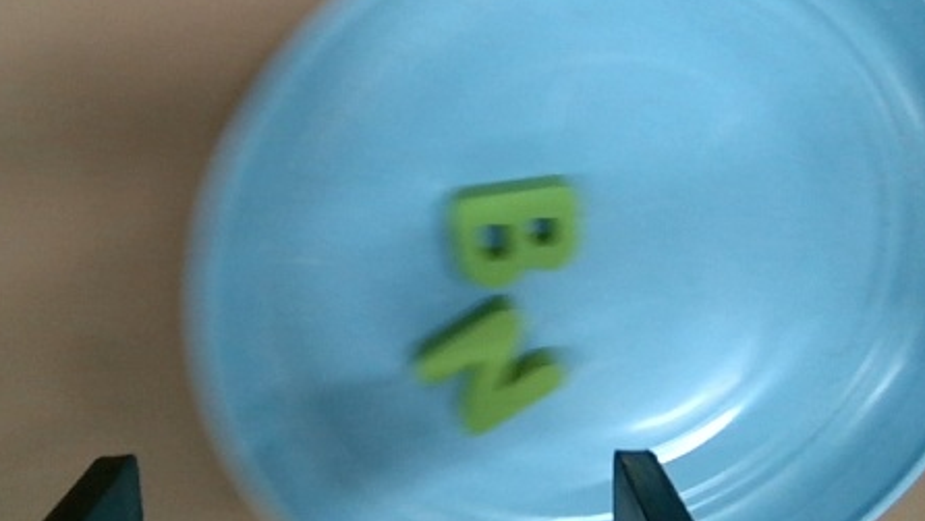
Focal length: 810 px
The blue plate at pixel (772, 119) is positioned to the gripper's right.
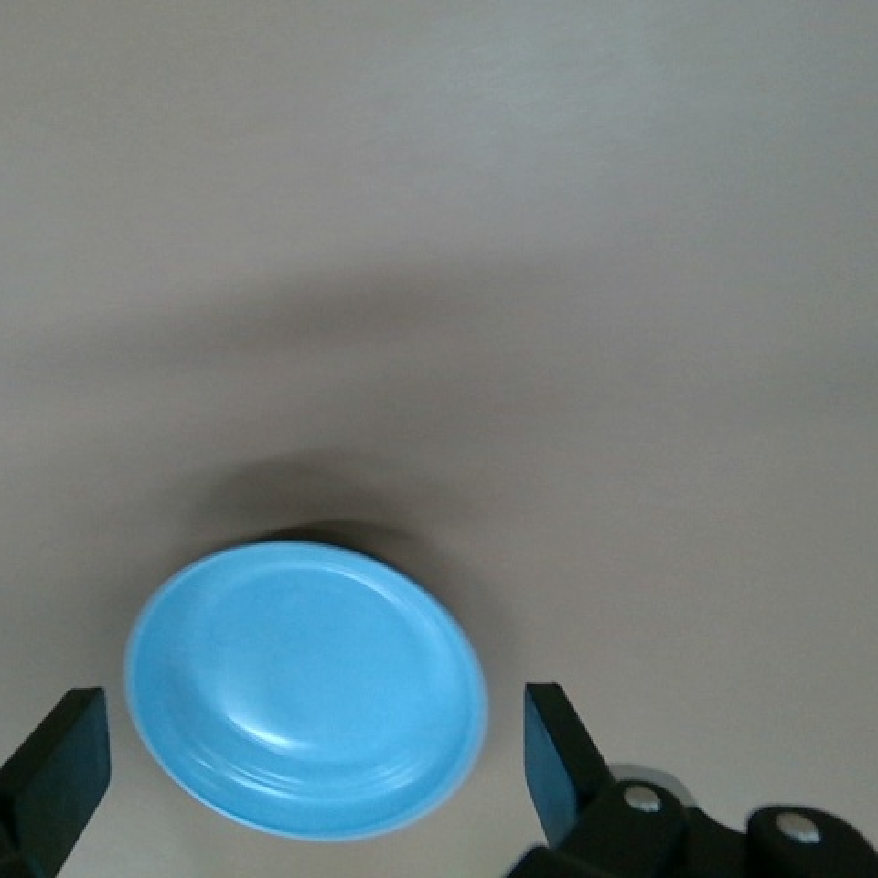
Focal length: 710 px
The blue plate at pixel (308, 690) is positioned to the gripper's left.
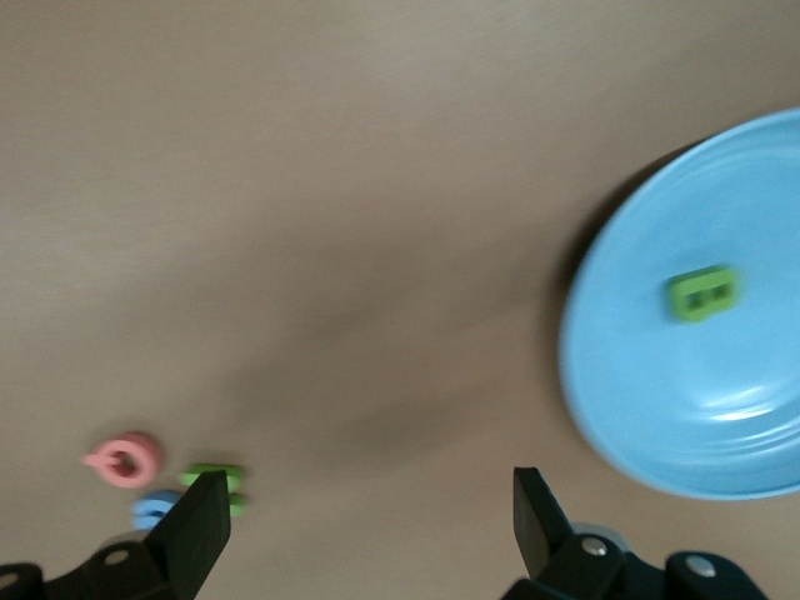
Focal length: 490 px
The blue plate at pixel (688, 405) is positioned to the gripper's right.
